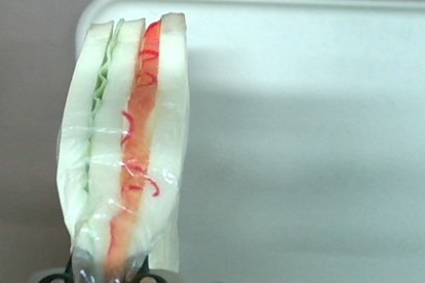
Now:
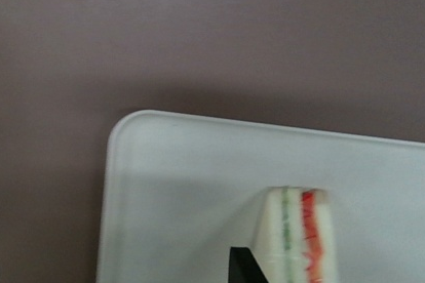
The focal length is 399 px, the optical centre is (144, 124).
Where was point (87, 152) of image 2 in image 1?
[58, 57]
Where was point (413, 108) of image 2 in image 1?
out of view
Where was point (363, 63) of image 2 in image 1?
out of view
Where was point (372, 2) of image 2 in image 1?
out of view
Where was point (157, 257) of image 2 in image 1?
hidden
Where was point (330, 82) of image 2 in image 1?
out of view
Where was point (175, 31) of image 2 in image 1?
out of view
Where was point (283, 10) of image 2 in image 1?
out of view
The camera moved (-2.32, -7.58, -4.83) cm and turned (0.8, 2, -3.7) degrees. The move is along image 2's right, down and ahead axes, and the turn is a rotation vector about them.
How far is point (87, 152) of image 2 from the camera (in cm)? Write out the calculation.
Match in image 1: (58, 57)
Lens distortion: small
With the camera's turn undone = (58, 57) rotated by (-0.8, -2, 3.7) degrees = (48, 56)
Disparity in y = 56 − 152 = -96 px
Pixels from centre = 56 − 124 = -68 px
Depth = (focal length × move down − pixels from centre × move ahead) / disparity = (399 × (-7.58) − (-68) × (-4.83)) / (-96) = (-3024.42 − 328.44) / (-96) = -3352.86 / (-96) = 34.9 cm
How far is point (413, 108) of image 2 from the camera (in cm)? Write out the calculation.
Match in image 1: out of view, so can't triangulate
Estimated depth ≈ 32.0 cm
